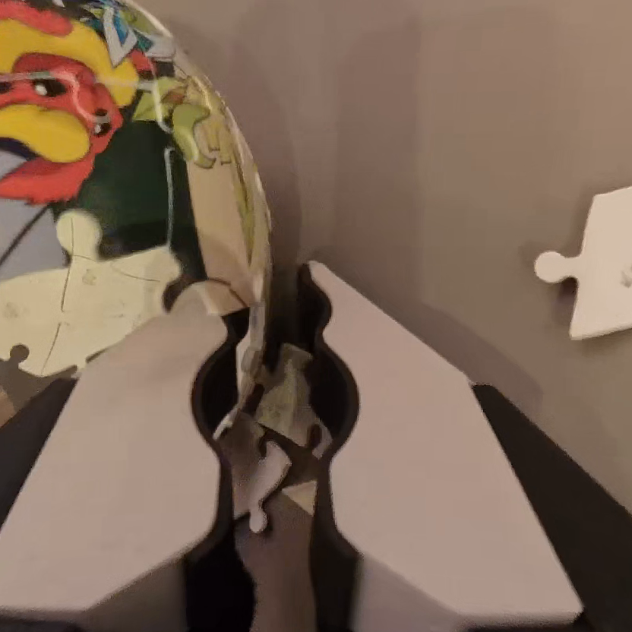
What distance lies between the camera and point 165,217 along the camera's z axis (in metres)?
0.106

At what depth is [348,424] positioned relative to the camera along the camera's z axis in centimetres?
9.1

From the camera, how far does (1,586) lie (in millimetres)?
62

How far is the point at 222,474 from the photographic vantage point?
0.077m

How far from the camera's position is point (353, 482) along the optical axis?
3.08 inches

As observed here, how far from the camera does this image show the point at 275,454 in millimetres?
159

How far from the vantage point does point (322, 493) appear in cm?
7.6

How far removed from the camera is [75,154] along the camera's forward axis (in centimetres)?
9.7

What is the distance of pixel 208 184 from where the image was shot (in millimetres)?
113
